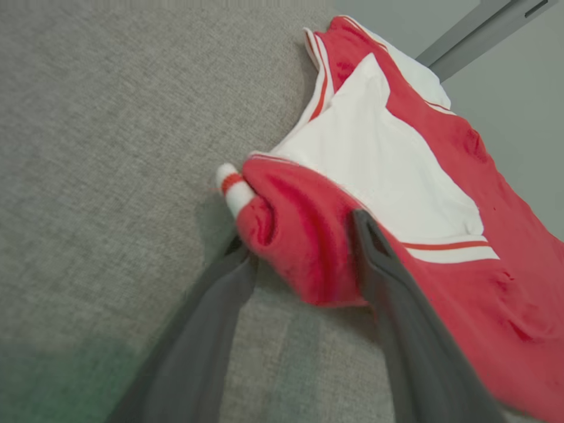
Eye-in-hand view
From the look of it, the surface at 294,389 is 100 mm from the camera.
From the look of it, the surface at 540,208 is 721 mm from the camera.
From the look of it, the surface at 418,146 is 183 mm from the camera.
From the look of it, the surface at 294,95 is 153 mm from the camera.
